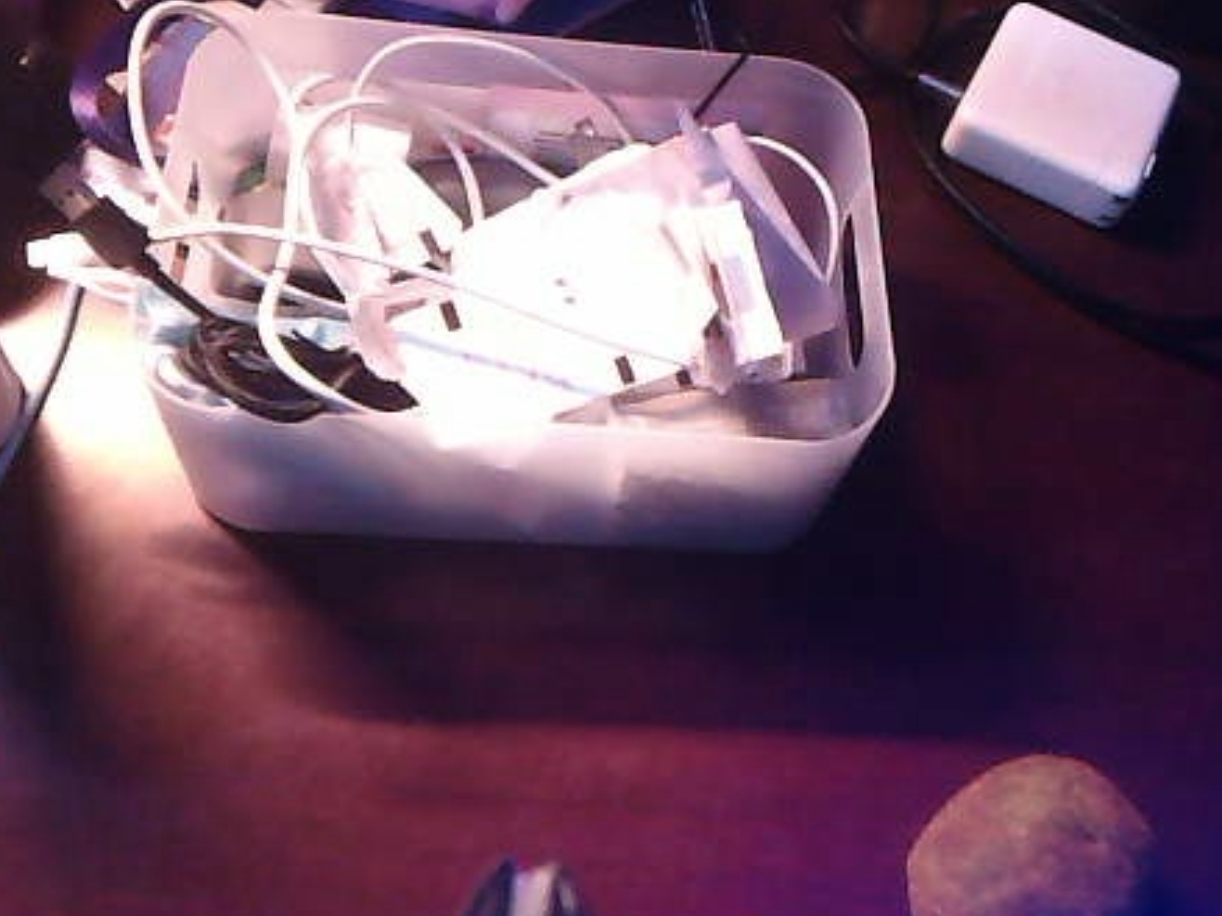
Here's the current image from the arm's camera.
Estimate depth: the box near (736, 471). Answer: I'd estimate 38.1cm.
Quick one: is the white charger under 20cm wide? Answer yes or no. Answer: yes
